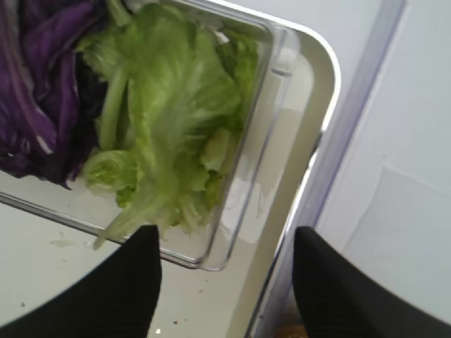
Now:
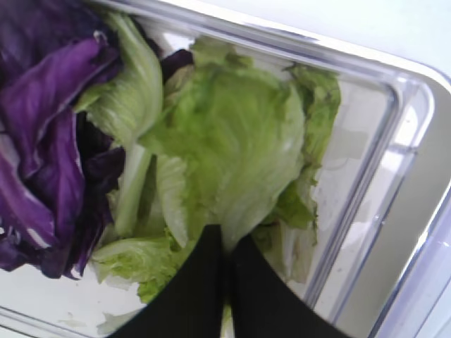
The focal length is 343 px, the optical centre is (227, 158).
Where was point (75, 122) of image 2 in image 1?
[74, 59]
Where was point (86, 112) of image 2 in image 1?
[82, 53]
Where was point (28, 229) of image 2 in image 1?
[37, 136]
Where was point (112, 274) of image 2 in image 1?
[97, 181]
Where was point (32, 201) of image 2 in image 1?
[42, 115]
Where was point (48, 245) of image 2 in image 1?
[51, 151]
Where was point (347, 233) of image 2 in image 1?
[272, 158]
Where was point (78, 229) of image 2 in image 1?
[73, 141]
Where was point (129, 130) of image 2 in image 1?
[111, 68]
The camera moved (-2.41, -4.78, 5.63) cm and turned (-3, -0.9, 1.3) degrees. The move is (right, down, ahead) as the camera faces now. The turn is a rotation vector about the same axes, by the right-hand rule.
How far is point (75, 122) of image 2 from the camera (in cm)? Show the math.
In image 1: (74, 59)
Lens distortion: small
With the camera's turn undone = (74, 59) rotated by (3, 0.9, -1.3) degrees = (76, 43)
Shift in y = 43 - 122 = -79 px
Pixels from centre = 43 - 158 = -115 px
Depth = (focal length * move down - pixels from centre * move ahead) / shift = (343 * (-4.78) - (-115) * 5.63) / (-79) = (-1639.54 - (-647.45)) / (-79) = -992.09 / (-79) = 12.6 cm
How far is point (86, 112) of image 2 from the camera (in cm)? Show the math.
In image 1: (82, 53)
Lens distortion: small
With the camera's turn undone = (82, 53) rotated by (3, 0.9, -1.3) degrees = (83, 37)
Shift in y = 37 - 112 = -75 px
Pixels from centre = 37 - 158 = -121 px
Depth = (focal length * move down - pixels from centre * move ahead) / shift = (343 * (-4.78) - (-121) * 5.63) / (-75) = (-1639.54 - (-681.23)) / (-75) = -958.31 / (-75) = 12.8 cm
